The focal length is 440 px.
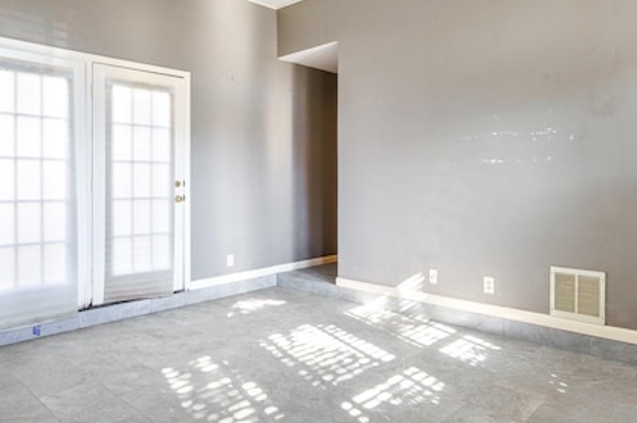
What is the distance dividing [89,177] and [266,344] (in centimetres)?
211

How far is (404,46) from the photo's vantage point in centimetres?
390

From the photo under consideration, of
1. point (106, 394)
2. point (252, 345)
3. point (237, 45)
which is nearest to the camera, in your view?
point (106, 394)

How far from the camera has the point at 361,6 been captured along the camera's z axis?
13.9 ft

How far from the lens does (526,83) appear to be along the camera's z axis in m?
3.12

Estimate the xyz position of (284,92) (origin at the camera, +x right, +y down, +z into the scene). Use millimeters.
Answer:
(-389, -1459, 5334)

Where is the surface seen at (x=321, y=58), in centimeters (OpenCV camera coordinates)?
(5, -184, 519)

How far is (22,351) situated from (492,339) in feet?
11.2

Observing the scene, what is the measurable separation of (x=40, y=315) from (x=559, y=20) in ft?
14.8

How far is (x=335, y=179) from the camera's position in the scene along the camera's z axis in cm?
597

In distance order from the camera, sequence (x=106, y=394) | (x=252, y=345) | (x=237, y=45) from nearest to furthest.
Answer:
(x=106, y=394) → (x=252, y=345) → (x=237, y=45)

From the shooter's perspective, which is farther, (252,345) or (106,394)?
(252,345)

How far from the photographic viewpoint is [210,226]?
15.6ft

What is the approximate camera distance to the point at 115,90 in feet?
13.3

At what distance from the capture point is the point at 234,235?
4948mm

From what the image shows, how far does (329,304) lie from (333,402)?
1.93 metres

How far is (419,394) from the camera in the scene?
2.47 meters

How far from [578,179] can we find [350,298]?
7.87 feet

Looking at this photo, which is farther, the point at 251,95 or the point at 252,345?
the point at 251,95

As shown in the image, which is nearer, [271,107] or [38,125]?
[38,125]

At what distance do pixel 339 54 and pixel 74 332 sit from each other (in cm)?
345

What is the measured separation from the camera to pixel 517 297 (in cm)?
326

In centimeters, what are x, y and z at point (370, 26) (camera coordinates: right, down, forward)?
(52, -181, 416)
